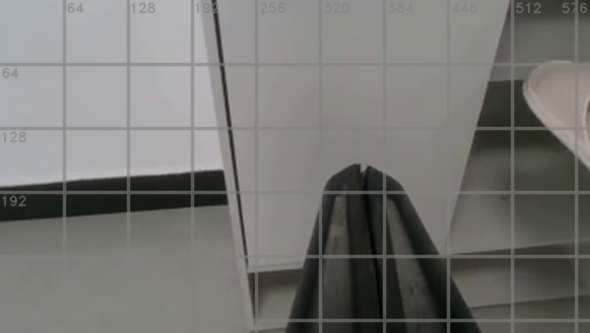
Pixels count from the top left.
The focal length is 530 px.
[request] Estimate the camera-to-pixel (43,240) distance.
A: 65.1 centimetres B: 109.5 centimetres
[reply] A
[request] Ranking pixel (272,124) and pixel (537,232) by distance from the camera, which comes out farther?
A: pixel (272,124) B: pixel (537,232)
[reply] B
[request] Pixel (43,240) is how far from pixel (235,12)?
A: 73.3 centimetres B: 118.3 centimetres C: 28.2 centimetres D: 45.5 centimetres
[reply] D
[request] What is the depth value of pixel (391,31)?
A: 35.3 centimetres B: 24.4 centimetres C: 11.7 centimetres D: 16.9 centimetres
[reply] A
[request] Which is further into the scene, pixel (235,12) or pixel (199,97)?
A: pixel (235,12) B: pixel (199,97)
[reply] B
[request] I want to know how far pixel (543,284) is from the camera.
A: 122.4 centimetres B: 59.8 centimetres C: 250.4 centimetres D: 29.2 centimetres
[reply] B
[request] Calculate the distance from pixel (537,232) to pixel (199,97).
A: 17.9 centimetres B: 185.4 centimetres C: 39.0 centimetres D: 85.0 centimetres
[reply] C
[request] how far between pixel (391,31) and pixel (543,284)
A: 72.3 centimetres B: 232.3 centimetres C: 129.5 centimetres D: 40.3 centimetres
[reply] D
